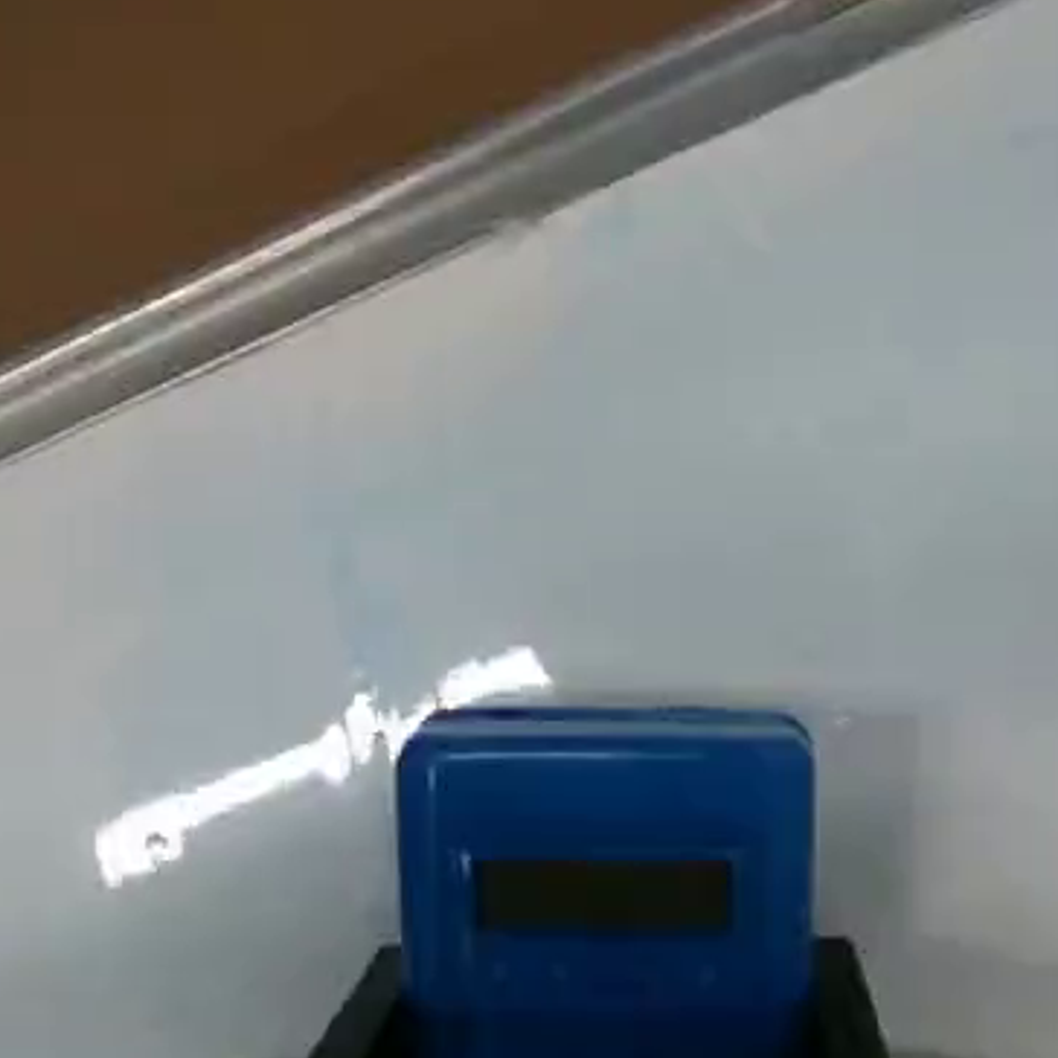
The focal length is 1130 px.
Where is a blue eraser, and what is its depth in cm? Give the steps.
Pixel: (606, 890)
Opposite edges: (408, 994), (806, 994)
Apparent size = 806 - 408 = 398 px
Real size ≈ 4.7 cm
Distance from the camera = focal length * real size / apparent size = 1130 * 4.7 / 398 = 13.3 cm
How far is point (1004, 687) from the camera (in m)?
0.16
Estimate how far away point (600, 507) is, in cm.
17.4
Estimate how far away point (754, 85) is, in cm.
16.9
